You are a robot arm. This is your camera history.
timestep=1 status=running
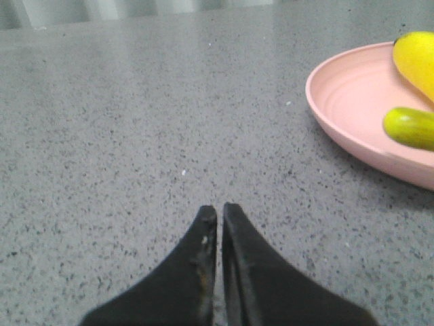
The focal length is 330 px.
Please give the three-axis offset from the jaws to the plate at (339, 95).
101 mm right, then 18 mm up, then 171 mm forward.

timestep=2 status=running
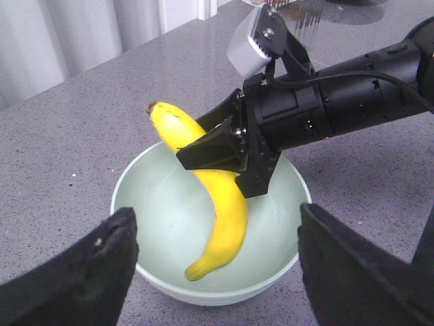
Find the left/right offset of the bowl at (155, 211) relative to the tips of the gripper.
65 mm left.

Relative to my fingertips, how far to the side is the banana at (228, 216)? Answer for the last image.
13 mm right.

